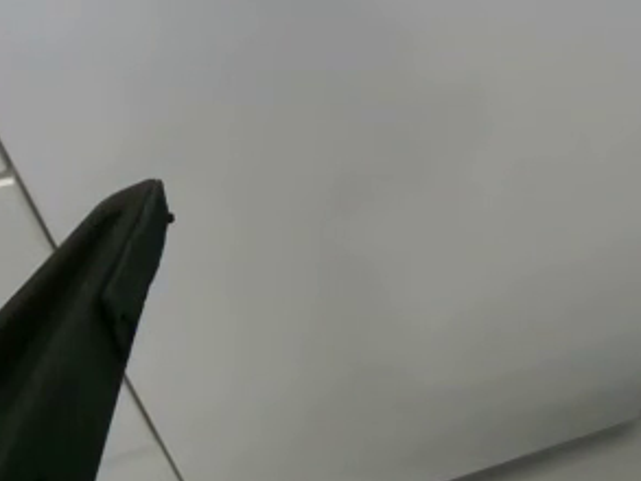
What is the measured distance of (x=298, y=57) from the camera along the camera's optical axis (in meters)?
0.224

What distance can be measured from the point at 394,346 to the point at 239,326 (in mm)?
89

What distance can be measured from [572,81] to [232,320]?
0.171m

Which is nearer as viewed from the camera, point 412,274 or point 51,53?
point 51,53

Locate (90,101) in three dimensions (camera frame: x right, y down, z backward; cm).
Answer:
(-6.7, -4.1, -22.0)

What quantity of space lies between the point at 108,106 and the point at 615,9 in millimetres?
172

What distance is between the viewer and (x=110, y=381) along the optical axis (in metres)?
0.109

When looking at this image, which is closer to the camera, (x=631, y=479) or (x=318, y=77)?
(x=318, y=77)

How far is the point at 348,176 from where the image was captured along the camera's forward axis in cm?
26.8

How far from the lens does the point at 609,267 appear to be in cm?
38.0

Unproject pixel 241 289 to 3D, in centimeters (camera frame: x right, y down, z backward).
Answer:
(-3.1, 2.1, -30.2)

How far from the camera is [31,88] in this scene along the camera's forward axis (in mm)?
212

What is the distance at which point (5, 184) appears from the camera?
236 mm

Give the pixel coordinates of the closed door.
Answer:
[353, 106]

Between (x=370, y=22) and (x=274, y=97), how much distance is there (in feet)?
0.126

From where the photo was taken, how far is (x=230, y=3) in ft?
0.674

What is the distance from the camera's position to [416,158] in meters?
0.270
